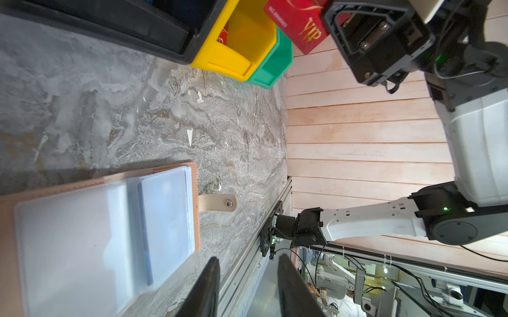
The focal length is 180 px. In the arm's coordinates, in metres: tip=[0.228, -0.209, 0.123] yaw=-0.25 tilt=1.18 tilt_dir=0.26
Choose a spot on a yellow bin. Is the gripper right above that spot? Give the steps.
Yellow bin: pixel (233, 60)
Spot straight below the gripper: (126, 235)
Gap right in the image ≈ 0.101 m
Gap up in the image ≈ 0.167 m
Image right, in the arm's axes = (cos(yaw), sin(yaw)) = (cos(-0.25), sin(-0.25)) = (0.969, -0.247)
Image up, in the arm's axes = (-sin(yaw), cos(yaw)) = (0.247, 0.969)
Move = gap right × image right + gap up × image up = 0.101 × (0.969, -0.247) + 0.167 × (0.247, 0.969) = (0.139, 0.137) m
New position = tip + move = (0.228, -0.209) + (0.139, 0.137) = (0.367, -0.072) m
Distance to move = √(0.139² + 0.137²) = 0.195 m
Lined up (within 0.02 m)? 0.195 ≥ 0.02, so no
